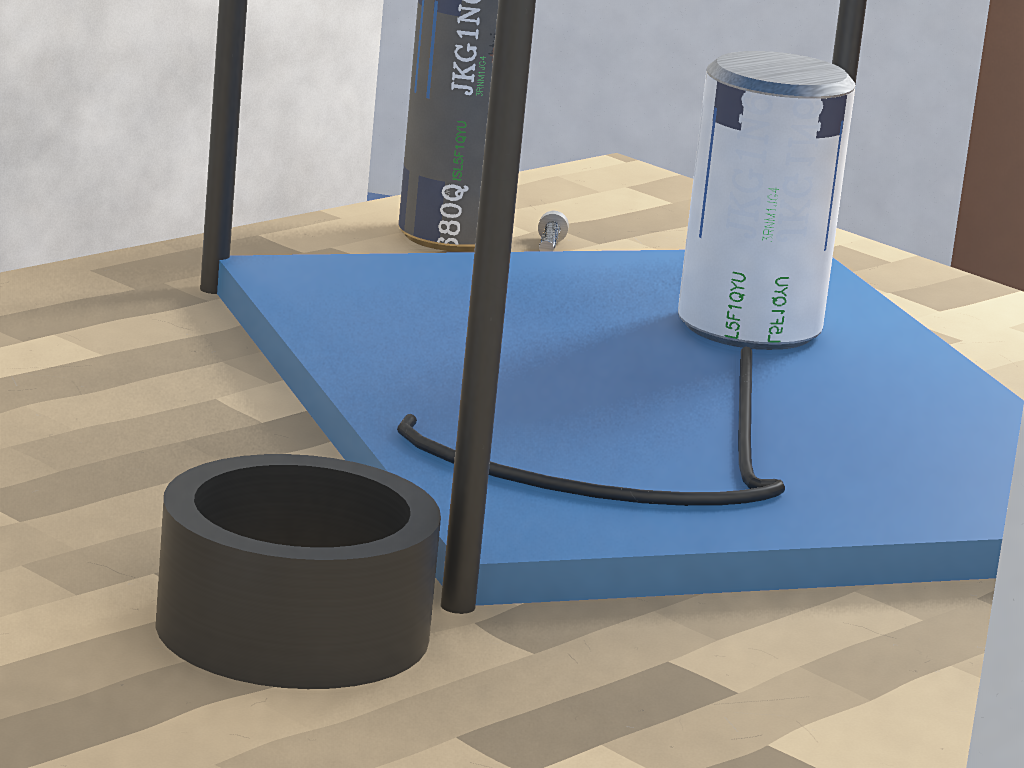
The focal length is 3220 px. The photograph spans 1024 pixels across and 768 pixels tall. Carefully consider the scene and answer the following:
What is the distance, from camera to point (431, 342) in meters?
1.403

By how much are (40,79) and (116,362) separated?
392 millimetres

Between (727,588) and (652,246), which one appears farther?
(652,246)

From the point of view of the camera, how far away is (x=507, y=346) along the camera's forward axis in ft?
4.619

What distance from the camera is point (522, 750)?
1071 millimetres

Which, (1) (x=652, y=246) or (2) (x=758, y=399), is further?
(1) (x=652, y=246)

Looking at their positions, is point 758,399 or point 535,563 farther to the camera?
point 758,399

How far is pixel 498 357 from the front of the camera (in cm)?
114.2

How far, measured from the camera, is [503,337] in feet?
4.655

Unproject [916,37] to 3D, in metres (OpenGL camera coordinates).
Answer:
(0.521, 0.446, -4.149)

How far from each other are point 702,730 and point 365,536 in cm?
14.9

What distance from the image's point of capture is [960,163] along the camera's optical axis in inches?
164.91

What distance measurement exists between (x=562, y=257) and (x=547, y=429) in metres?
0.238

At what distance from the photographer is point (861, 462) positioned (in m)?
1.313

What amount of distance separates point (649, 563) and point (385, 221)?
1.525ft

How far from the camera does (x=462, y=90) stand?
5.103 feet

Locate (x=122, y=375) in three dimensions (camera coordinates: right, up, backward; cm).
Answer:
(-16.6, 0.4, -137.5)
